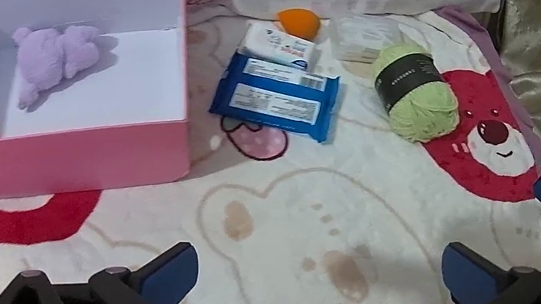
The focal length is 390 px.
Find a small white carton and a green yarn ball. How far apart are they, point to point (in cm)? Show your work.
Small white carton: at (280, 45), depth ≈ 45.0 cm
Green yarn ball: at (419, 94), depth ≈ 40.5 cm
Difference in the image plane ≈ 16.6 cm
Depth difference = 45.0 - 40.5 = 4.5 cm
Straight-line distance = √(difference in the image plane² + depth difference²) = √(16.6² + 4.5²) = 17.2 cm
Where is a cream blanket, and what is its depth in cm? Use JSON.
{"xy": [312, 199], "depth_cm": 38.6}
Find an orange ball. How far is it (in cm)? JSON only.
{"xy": [299, 22], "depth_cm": 46.4}
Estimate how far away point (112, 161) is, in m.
0.300
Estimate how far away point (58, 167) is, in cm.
28.5
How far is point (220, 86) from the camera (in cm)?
41.5
